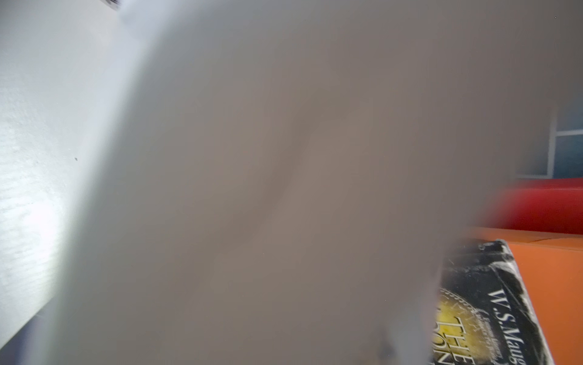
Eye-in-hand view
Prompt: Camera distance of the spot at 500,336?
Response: The spot at 500,336 sits about 17.4 centimetres away.

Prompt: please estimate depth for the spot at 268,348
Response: 18.1 centimetres from the camera.

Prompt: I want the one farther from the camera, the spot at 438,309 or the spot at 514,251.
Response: The spot at 438,309.

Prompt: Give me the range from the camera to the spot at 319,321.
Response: It's 19.0 centimetres away.

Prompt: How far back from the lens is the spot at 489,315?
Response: The camera is 17.6 centimetres from the spot at 489,315.

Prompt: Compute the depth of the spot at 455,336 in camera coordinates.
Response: Its depth is about 19.1 centimetres.

